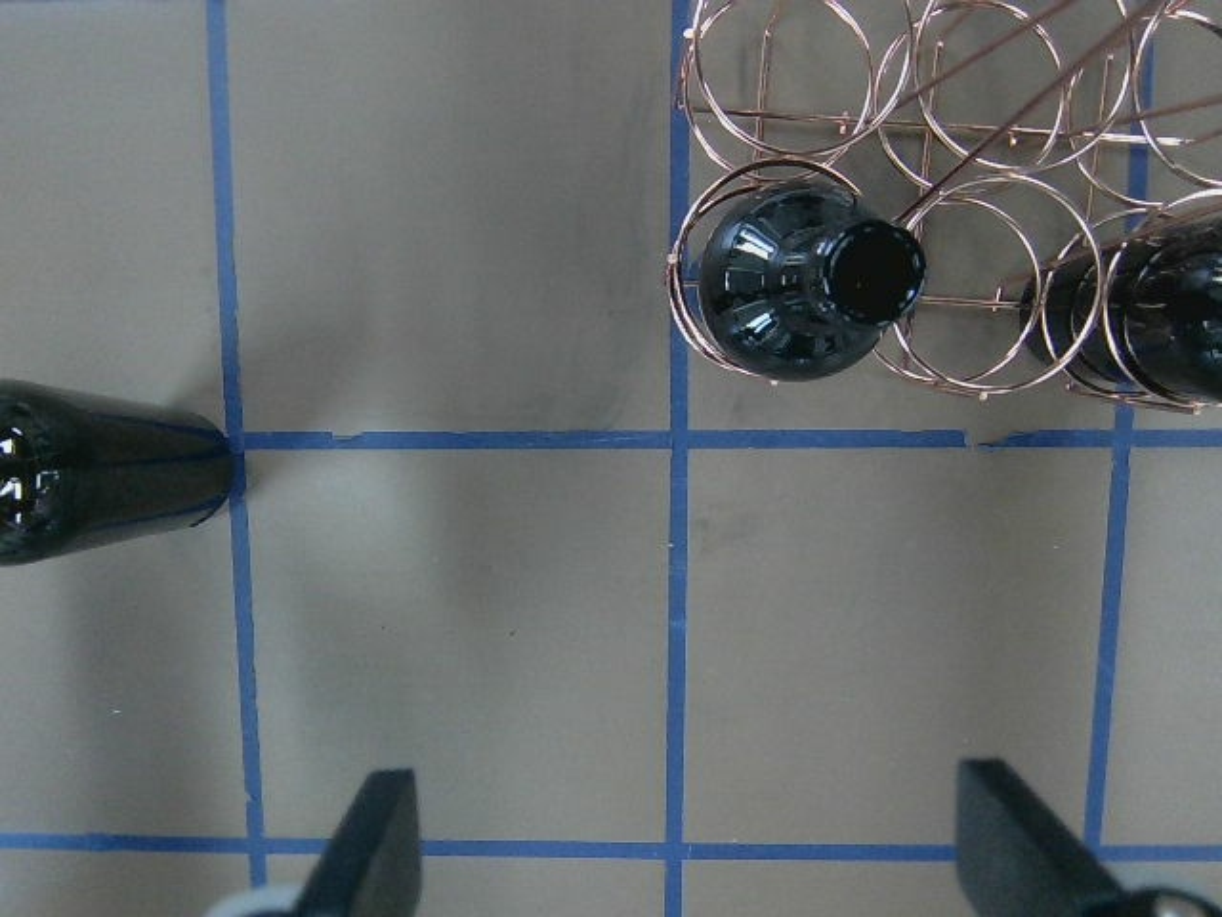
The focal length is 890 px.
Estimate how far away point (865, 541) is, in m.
0.49
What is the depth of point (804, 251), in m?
0.28
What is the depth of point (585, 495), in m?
0.49
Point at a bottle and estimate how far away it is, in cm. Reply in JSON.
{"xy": [808, 276], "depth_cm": 23.9}
